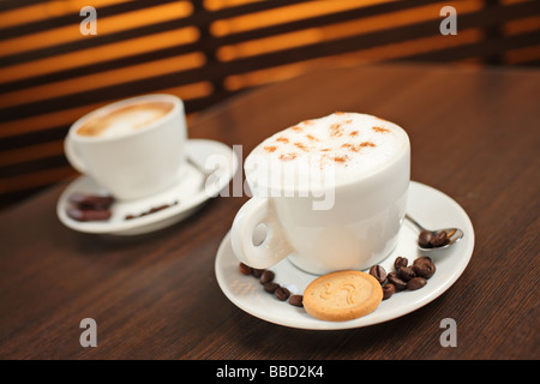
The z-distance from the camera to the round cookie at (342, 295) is 17.5 inches.
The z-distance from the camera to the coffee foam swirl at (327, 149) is 18.4 inches.
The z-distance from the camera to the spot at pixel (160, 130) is 24.5 inches.
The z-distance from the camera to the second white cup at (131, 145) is 24.3 inches.
